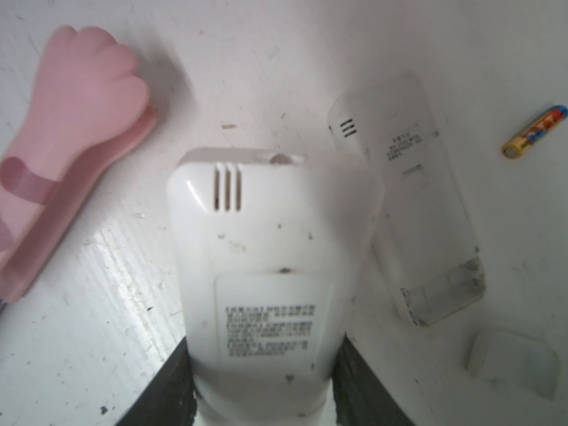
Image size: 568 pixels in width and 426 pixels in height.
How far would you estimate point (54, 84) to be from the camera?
9.0 cm

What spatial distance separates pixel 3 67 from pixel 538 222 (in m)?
0.322

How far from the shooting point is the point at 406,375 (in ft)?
0.504

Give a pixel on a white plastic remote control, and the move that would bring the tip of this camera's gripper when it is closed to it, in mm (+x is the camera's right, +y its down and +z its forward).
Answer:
(257, 221), offset (2, -47, -36)

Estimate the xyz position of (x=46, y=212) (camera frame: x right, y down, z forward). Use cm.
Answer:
(-11.1, 0.0, 10.3)

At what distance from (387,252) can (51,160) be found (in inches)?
6.46

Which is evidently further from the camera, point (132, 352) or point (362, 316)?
point (362, 316)

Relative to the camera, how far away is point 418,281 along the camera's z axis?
138 millimetres

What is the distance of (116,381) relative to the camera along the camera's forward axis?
0.404 feet

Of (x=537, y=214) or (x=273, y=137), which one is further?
(x=537, y=214)

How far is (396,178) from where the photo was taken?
0.133 metres

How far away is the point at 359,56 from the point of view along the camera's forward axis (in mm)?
146

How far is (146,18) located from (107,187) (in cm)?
8.8

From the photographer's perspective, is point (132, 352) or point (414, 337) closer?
point (132, 352)

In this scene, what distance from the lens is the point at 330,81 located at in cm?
14.2

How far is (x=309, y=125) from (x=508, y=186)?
13.4cm

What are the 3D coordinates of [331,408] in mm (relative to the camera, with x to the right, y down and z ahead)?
(27, 107, 144)

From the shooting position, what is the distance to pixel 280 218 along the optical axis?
0.060 m
